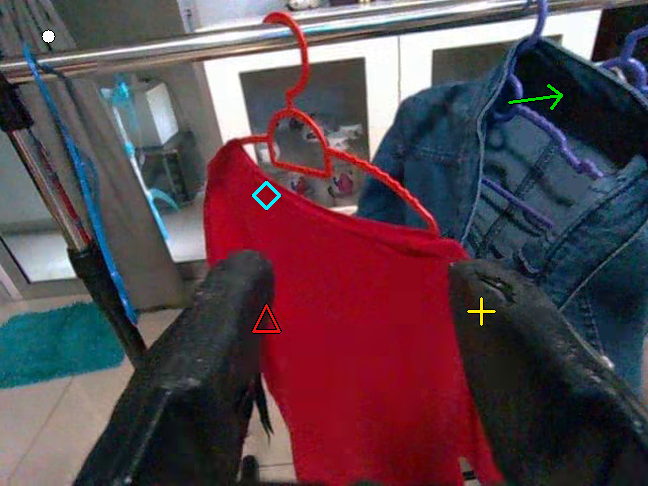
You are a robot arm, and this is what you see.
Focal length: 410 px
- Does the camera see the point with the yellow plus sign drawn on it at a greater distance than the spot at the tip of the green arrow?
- nope
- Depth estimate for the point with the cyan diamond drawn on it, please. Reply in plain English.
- Estimated at 38.9 centimetres.
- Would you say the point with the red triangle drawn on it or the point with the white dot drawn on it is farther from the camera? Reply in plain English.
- The point with the white dot drawn on it is the farther one.
